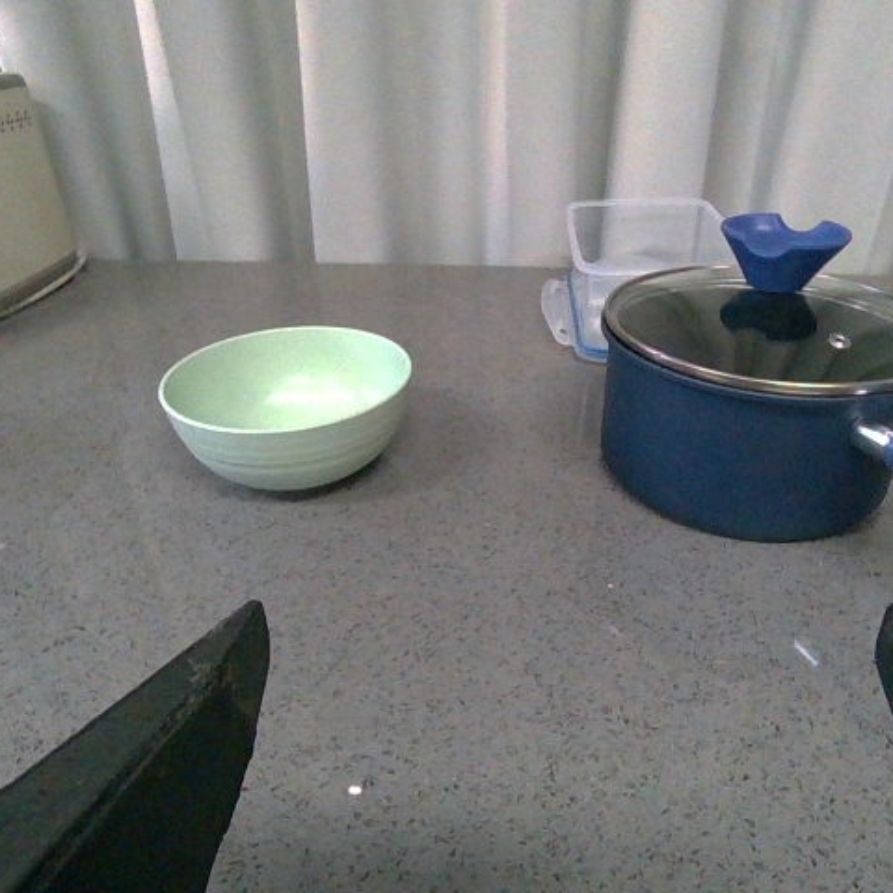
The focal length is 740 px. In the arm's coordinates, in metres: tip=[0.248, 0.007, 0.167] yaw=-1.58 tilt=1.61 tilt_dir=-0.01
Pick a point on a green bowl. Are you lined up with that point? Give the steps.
Green bowl: pixel (285, 404)
Going straight down, the gripper lands: below the image
Error right in the image ≈ -0.143 m
Error up in the image ≈ 0.346 m
Image right, in the arm's axes = (cos(yaw), sin(yaw)) = (cos(-1.58), sin(-1.58)) = (-0.009, -1.000)
Image up, in the arm's axes = (-sin(yaw), cos(yaw)) = (1.000, -0.009)
Move = error right * image right + error up * image up = -0.143 * (-0.009, -1.000) + 0.346 * (1.000, -0.009) = (0.347, 0.140) m
Goal = tip + move = (0.248, 0.007) + (0.347, 0.140) = (0.595, 0.147) m
Length of the move = sqrt(0.347^2 + 0.140^2) = 0.374 m
Lined up (within 0.02 m)? 0.374 >= 0.02, so no
